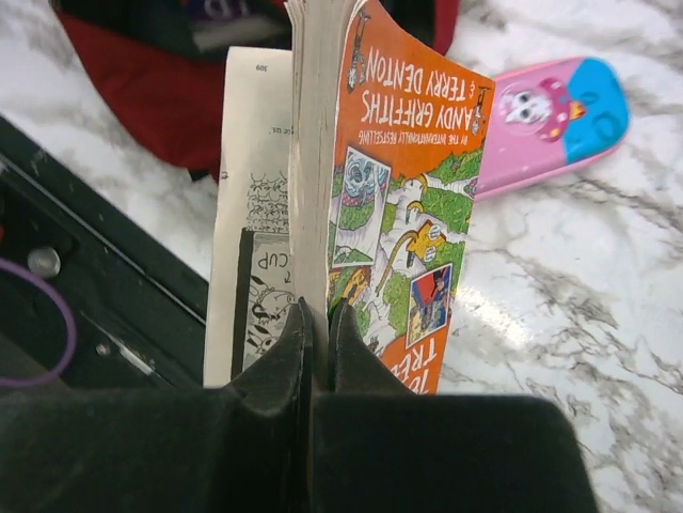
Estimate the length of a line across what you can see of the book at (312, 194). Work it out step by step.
Real size: about 12.9 cm
Edges: (219, 187), (471, 207)
Size in pixels = sqrt((471 - 219)^2 + (207 - 187)^2) = 253 px
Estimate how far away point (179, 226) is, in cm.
40.4
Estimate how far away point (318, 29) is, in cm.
12.2
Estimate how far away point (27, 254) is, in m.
0.40
